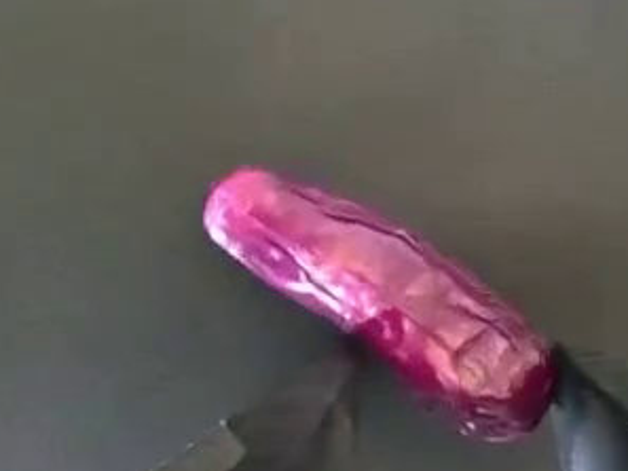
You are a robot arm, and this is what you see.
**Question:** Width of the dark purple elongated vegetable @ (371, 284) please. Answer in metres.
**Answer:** 0.016 metres

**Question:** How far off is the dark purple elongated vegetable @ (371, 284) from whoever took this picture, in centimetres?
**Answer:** 9.5 centimetres

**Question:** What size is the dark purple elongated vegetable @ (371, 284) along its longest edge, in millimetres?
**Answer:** 57 millimetres

